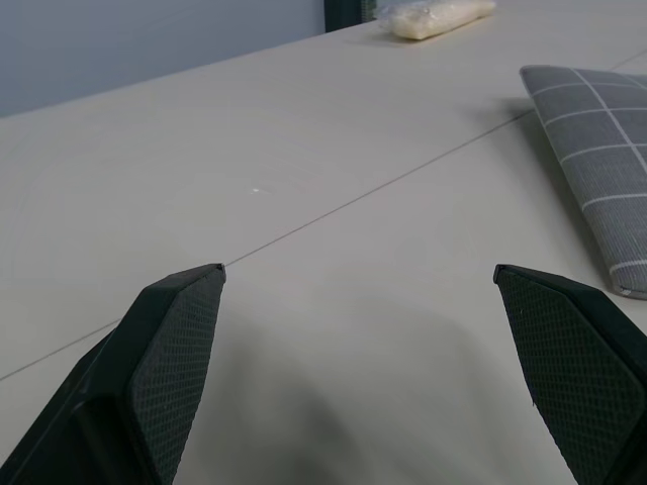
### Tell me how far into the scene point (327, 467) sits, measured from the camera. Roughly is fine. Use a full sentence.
Looking through the camera, point (327, 467) is about 0.12 m away.

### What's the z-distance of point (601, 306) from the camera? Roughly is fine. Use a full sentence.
The distance from the camera to point (601, 306) is 0.07 m.

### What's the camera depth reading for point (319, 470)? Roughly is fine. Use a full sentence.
From the lens, point (319, 470) is about 0.12 m away.

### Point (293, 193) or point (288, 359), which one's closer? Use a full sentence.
From the camera's viewpoint, the closer of point (288, 359) and point (293, 193) is point (288, 359).

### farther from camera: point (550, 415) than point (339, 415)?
No

